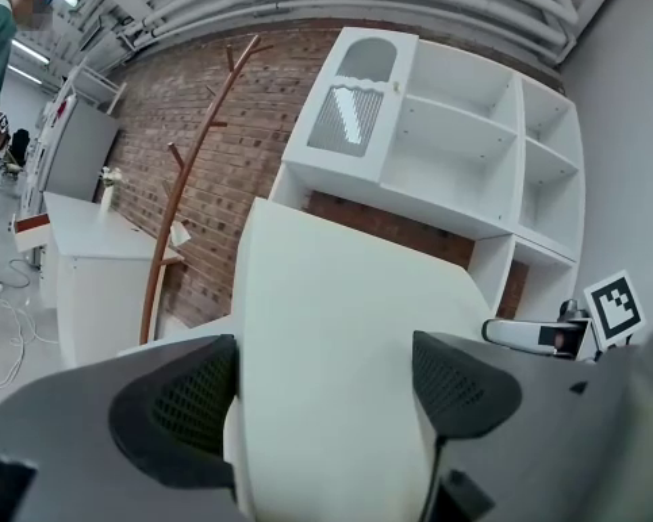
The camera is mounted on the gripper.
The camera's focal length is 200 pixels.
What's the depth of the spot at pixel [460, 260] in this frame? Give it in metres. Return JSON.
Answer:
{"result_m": 0.760}
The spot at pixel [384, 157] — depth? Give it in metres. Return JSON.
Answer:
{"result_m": 0.496}
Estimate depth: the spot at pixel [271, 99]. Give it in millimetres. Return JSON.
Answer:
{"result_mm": 910}
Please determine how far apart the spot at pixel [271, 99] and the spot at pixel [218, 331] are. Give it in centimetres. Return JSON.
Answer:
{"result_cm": 116.5}
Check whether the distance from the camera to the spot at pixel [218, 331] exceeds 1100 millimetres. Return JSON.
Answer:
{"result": false}
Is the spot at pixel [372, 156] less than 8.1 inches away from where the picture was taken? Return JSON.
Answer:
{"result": false}
